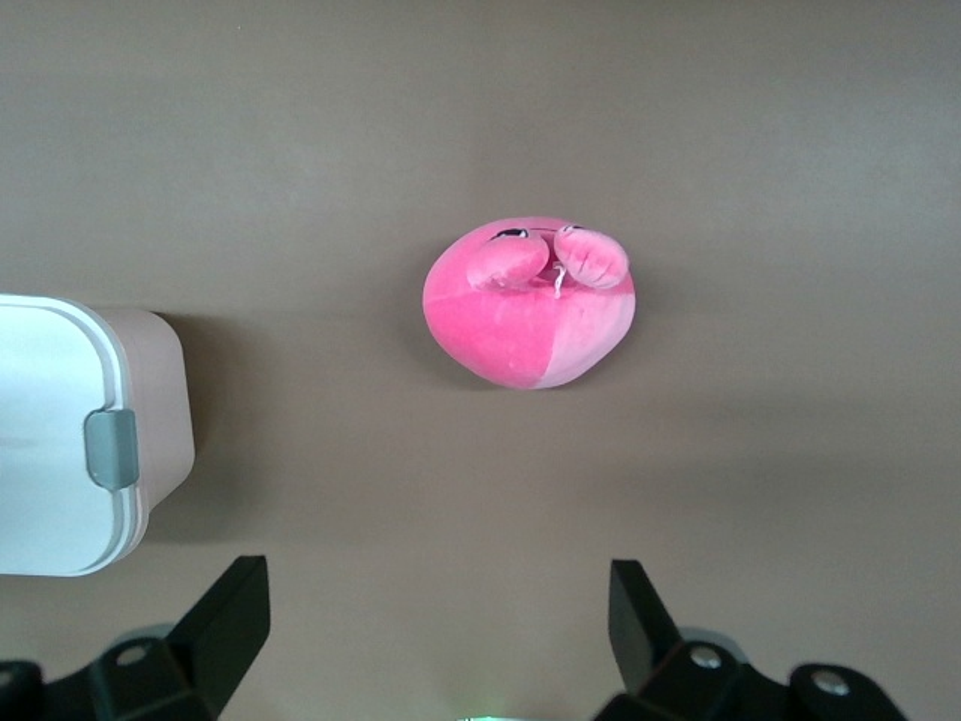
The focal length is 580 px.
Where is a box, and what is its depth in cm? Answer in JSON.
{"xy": [95, 406], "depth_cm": 45.4}
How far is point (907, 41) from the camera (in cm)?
53.4
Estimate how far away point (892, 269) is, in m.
0.570
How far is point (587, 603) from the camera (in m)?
0.648
